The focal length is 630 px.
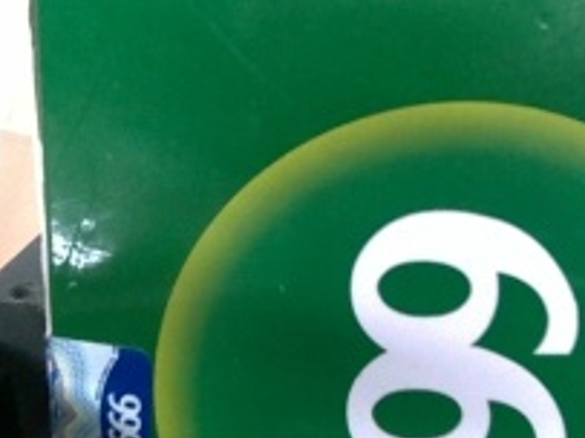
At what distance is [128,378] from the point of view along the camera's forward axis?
7.0 centimetres

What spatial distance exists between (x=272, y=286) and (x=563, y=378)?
1.20 inches

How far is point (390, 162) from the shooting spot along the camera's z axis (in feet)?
0.194

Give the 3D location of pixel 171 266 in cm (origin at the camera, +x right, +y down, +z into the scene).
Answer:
(-1.2, 0.5, 6.6)

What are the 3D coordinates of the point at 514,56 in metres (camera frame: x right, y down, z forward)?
(0.020, -0.015, 0.055)

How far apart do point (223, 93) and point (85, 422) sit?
39mm

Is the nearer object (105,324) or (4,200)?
(105,324)

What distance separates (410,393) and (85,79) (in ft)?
0.148

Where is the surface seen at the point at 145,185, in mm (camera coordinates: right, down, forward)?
(-15, -3, 65)

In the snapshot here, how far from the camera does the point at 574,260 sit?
5.9 centimetres

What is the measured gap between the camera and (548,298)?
0.060 meters

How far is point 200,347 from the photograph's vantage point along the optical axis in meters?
0.067

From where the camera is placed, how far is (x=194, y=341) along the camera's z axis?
0.067 metres

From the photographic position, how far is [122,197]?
6.5 centimetres

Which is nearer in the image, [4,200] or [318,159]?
[318,159]

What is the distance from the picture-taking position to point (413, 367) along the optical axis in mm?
63

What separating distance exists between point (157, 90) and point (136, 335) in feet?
0.084

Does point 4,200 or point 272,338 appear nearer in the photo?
point 272,338

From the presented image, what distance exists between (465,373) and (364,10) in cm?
3.7

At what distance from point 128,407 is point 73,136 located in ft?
0.096

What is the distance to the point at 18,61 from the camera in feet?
0.880
